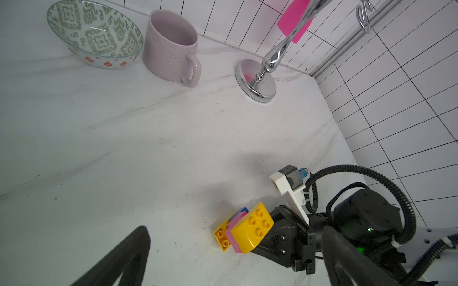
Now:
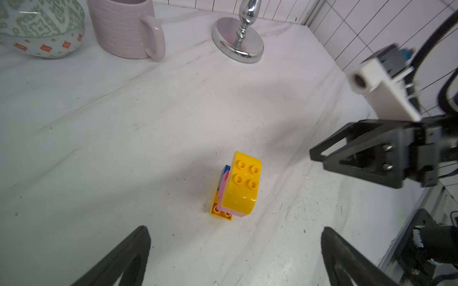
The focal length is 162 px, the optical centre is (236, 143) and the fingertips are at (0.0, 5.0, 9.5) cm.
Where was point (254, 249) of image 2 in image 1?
[238, 271]
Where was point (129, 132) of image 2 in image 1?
[154, 144]
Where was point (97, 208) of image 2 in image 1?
[118, 207]
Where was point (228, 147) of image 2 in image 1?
[231, 174]
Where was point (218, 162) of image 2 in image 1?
[222, 186]
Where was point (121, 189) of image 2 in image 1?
[140, 194]
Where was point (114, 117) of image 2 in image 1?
[145, 129]
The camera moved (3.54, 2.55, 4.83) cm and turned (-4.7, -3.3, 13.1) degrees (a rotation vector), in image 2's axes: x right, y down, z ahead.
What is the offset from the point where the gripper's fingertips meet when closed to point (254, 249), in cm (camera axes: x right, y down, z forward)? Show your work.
In image 1: (238, 271)
Lens distortion: small, but non-square pixels can throw off triangulation
Depth by eye: about 23.4 cm
Right of the camera: about 2.5 cm
Down from the camera: about 14.4 cm
Offset = (right, down, depth) - fingertips = (2.5, 14.4, 23.4) - (0.0, 5.0, 9.5) = (2.5, 9.4, 13.9) cm
If I closed now, would that point be between the fingertips? no
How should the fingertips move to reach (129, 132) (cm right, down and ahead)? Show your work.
In image 1: (154, 144)
Lens distortion: small
With the camera's turn undone = (154, 144) rotated by (4.7, 3.3, -13.1) degrees = (166, 148)
Parallax in x = 166 - 129 = 37 px
Pixels from centre = 166 - 236 = -70 px
Depth = (focal length * move right - pixels from centre * move ahead) / parallax = (162 * 3.54 - (-70) * 4.83) / 37 = (573.48 - (-338.1)) / 37 = 911.58 / 37 = 24.6 cm
Right of the camera: about -16.5 cm
Down from the camera: about -1.7 cm
Offset = (right, down, depth) - fingertips = (-16.5, -1.7, 24.6) - (0.0, 5.0, 9.5) = (-16.5, -6.7, 15.1) cm
If I closed now, would that point be between the fingertips? no
